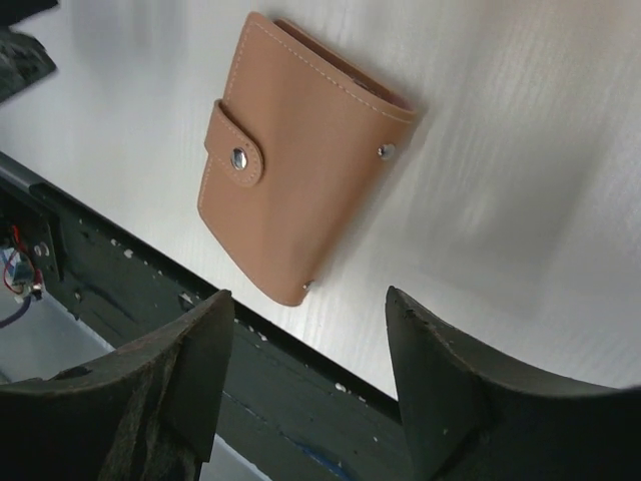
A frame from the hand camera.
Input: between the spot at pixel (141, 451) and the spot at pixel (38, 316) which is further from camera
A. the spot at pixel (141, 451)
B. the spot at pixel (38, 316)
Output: B
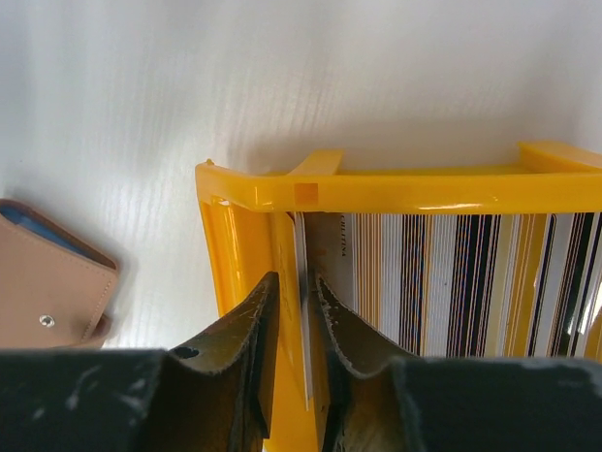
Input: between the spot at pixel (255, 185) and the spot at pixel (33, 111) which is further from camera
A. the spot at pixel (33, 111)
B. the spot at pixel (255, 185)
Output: A
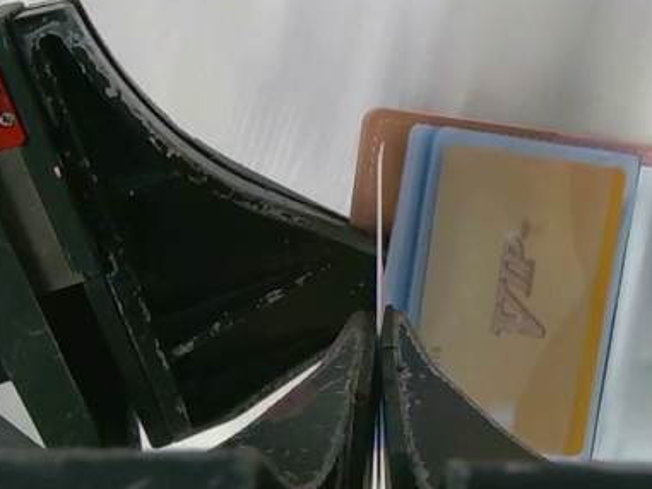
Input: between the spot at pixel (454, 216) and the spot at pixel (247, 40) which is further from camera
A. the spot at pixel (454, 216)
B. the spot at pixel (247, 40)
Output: B
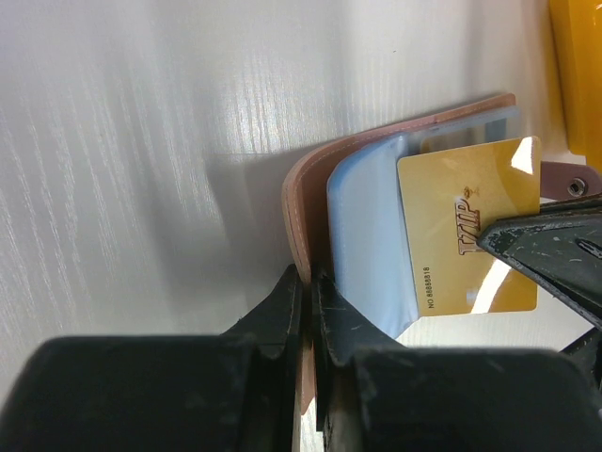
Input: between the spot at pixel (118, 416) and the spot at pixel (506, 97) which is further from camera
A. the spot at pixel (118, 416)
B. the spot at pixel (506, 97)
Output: B
